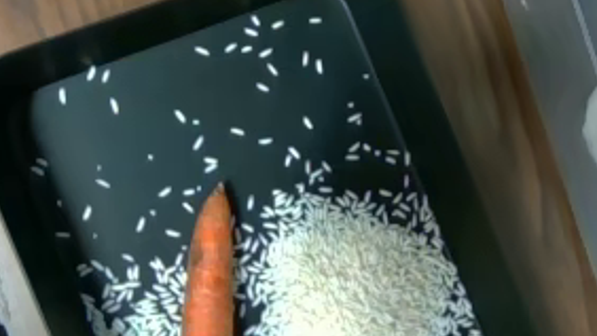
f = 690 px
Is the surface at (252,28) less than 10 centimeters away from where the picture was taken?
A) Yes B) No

B

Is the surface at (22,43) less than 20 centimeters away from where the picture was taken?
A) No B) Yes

A

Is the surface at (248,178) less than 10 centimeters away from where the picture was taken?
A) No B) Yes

A

